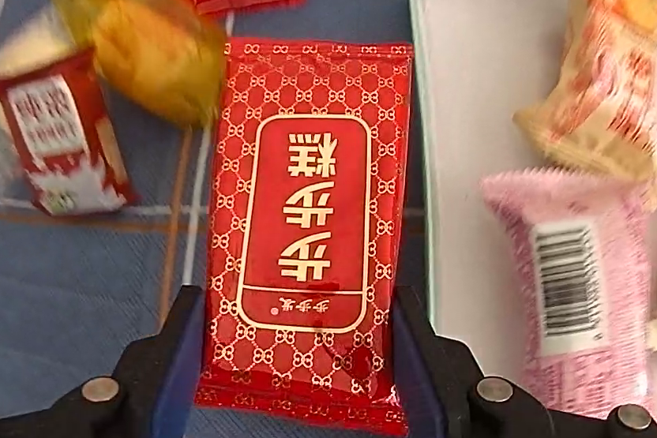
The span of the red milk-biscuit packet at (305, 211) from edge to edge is 4.6 cm.
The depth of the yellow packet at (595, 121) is 15.6 cm.
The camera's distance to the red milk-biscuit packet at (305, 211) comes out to 11.7 cm.
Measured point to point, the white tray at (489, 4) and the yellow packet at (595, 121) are 7.9 cm apart.
